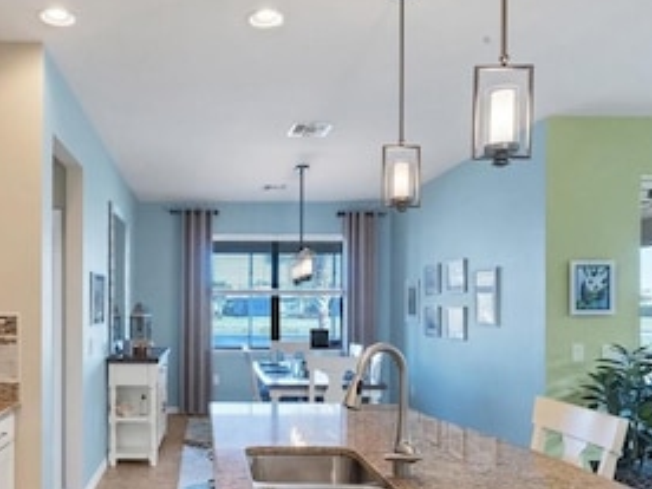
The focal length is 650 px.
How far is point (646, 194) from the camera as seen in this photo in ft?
17.9

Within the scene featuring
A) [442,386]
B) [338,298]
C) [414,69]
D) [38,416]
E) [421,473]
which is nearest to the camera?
[421,473]

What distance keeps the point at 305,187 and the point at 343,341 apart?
2066 mm

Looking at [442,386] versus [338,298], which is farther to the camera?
[338,298]

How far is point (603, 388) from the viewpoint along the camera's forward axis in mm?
4660

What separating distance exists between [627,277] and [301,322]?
4.39 meters

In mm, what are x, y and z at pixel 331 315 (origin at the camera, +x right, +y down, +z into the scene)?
(18, 947, 8556)

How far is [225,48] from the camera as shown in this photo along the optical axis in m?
3.38

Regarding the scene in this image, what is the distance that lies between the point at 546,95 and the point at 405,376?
311 centimetres

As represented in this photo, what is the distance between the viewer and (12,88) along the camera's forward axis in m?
3.11

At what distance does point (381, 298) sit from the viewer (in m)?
8.42

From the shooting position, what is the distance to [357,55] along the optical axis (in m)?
3.64

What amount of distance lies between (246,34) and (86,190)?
1847mm

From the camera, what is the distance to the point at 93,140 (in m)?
4.65

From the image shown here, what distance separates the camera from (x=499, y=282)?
18.2 ft

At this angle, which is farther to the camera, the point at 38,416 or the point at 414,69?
the point at 414,69

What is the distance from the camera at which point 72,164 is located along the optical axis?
166 inches

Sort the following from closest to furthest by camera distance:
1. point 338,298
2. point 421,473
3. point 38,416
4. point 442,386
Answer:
point 421,473
point 38,416
point 442,386
point 338,298

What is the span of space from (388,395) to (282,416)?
5.77 meters

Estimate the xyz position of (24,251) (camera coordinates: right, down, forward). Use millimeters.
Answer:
(-1524, 32, 3044)

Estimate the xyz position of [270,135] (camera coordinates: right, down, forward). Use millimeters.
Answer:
(-473, -835, 5160)

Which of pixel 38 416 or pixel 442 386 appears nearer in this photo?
pixel 38 416

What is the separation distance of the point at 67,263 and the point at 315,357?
1.97 m
